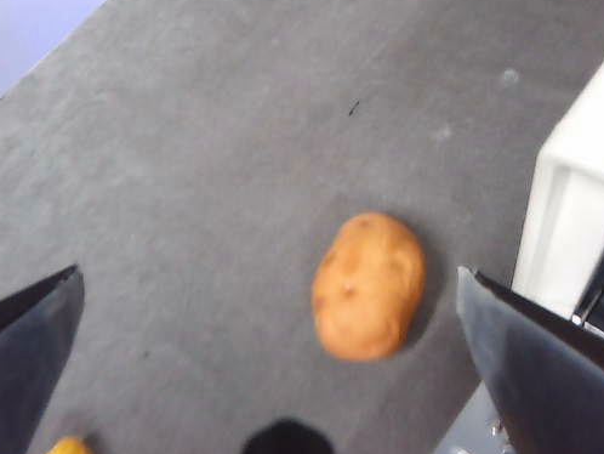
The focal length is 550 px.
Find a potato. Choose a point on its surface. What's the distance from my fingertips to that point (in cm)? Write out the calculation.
Where the fingertips would meet: pixel (280, 279), depth: about 13.4 cm
Potato: pixel (369, 283), depth: about 30.8 cm
Forward = object depth - fingertip depth = 30.8 - 13.4 = 17.4 cm
Right of the fingertips: about 5.0 cm
Down from the fingertips: about 3.6 cm
Total distance = sqrt(forward^2 + right^2 + down^2) = sqrt(17.4^2 + 5.0^2 + 3.6^2) = 18.5 cm
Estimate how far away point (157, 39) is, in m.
0.550
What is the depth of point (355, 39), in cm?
48.4
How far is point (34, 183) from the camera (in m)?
0.485
